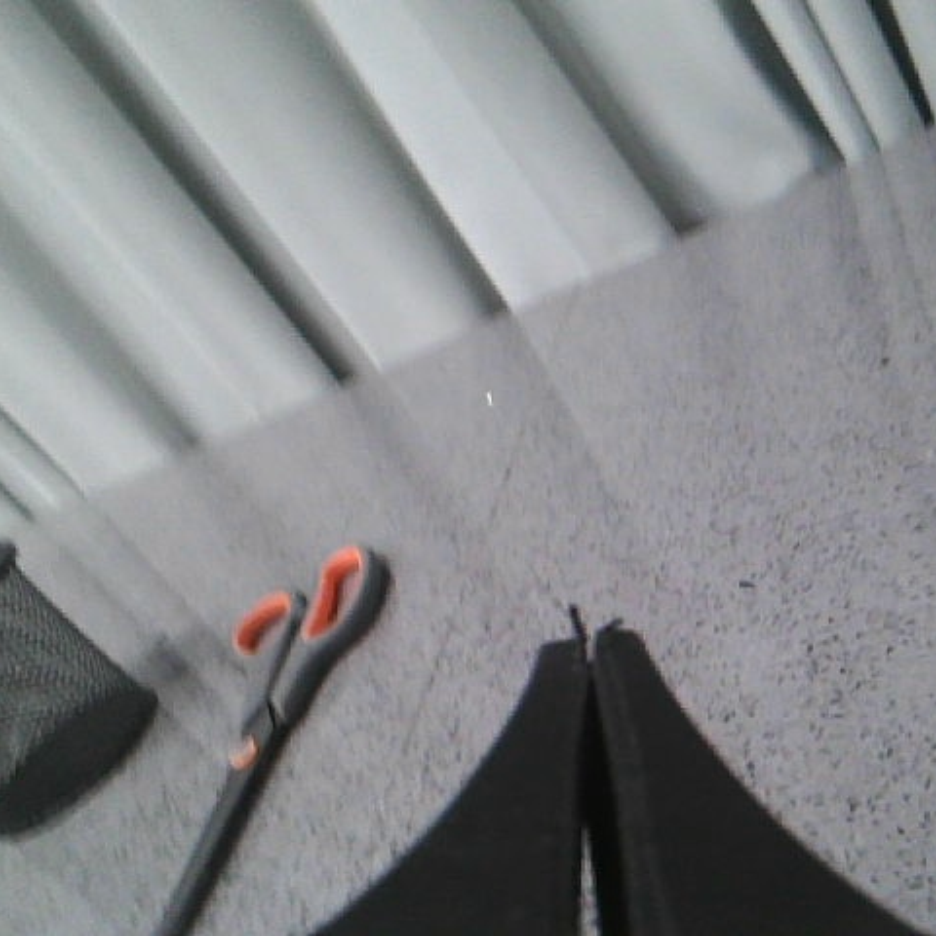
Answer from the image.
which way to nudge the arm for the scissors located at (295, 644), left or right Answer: Left
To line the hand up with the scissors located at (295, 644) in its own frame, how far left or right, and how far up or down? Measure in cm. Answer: 12.1 centimeters left / 14.5 centimeters down
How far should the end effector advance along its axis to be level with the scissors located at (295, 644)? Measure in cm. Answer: 24.6 centimeters
